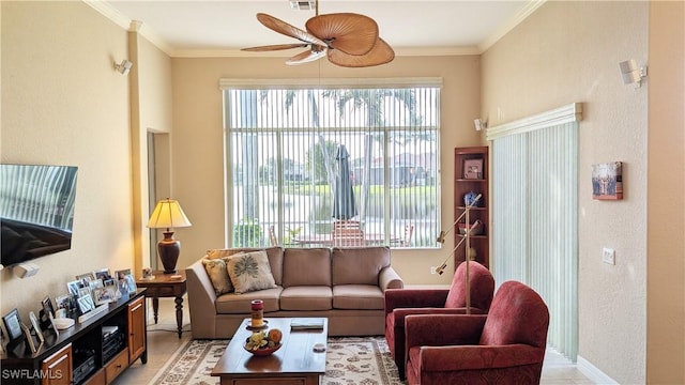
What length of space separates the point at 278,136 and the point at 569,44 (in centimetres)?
373

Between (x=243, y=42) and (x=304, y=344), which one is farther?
(x=243, y=42)

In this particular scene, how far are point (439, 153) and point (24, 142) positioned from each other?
473 cm

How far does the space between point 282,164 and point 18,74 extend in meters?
3.51

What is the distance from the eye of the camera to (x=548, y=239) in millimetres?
4258

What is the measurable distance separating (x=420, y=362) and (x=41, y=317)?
245 centimetres

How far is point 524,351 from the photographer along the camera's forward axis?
2582 mm

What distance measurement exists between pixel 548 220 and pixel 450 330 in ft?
5.86

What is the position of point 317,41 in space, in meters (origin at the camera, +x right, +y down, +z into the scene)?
(-0.16, -0.98, 2.95)

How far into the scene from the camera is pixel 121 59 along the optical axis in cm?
476

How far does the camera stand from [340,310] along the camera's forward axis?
455 cm

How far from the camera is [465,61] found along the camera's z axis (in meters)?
6.24

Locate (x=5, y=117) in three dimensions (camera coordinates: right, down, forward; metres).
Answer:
(-2.20, -0.49, 3.00)

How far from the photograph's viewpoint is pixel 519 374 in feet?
8.53

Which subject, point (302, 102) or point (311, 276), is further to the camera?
point (302, 102)

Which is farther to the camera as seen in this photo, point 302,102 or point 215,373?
point 302,102

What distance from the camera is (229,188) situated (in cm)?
631

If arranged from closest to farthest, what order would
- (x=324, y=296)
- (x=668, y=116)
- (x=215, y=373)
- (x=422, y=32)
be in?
(x=668, y=116) → (x=215, y=373) → (x=324, y=296) → (x=422, y=32)

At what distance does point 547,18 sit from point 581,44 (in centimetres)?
74

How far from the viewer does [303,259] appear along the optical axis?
16.7ft

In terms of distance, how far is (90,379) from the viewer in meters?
3.06

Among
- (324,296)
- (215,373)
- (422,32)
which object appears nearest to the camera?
(215,373)

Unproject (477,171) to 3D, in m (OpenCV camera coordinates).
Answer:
(1.75, -0.27, 5.93)
